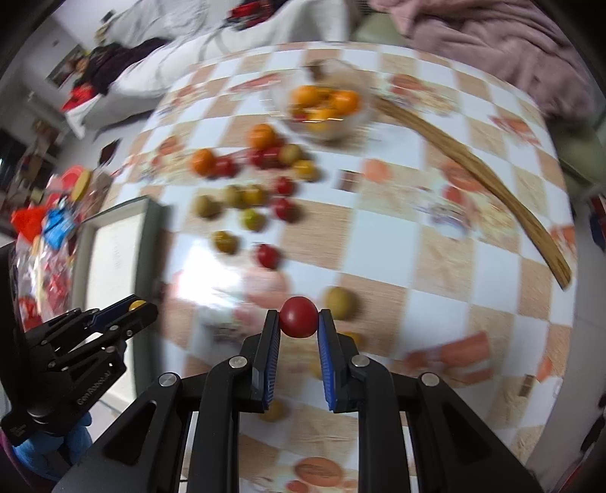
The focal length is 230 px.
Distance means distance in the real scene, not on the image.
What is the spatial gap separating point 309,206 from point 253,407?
0.198m

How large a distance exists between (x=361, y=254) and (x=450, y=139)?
0.182 m

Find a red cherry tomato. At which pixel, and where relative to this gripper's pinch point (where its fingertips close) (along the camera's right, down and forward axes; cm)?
[298, 317], offset (0.0, -0.7, -1.5)

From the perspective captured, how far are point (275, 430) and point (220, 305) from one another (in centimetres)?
14.0

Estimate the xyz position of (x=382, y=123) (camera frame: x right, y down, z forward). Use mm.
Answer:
(104, -165, 236)

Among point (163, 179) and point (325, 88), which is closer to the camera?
point (325, 88)

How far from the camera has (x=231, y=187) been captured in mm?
230

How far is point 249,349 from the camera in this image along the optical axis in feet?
0.278

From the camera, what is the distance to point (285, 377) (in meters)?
0.196

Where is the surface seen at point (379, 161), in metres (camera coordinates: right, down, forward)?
(0.089, -0.105, 0.225)

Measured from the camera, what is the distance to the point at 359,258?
0.207 metres

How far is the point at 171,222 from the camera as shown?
0.270 metres

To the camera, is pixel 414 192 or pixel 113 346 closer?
pixel 113 346

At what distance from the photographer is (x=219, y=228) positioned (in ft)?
0.817

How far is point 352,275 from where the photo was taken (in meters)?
0.205

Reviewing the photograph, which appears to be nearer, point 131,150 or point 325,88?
point 325,88

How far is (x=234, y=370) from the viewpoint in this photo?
2.73 inches

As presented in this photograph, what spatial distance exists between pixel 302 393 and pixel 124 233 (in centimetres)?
33.1
